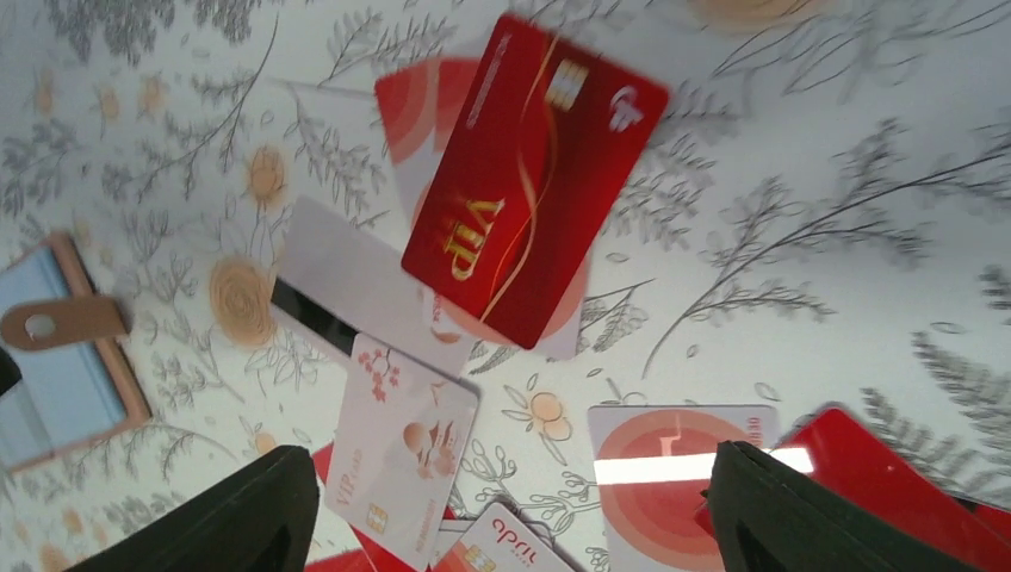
> To drag a selection box from the center of the red VIP card seen at (559,116) to the center of the white VIP card seen at (409,411) in top-origin pixel coordinates, would the y displacement be positive or negative?
positive
> If the photo were flipped upside down, which of the white VIP card seen at (409,411) or the red VIP card seen at (559,116) would end up nearer the bottom edge?
the red VIP card
> Where should a robot be, left or right of the card holder seen at (72,398), to pull it away from the side edge of the picture it's nearest?
right
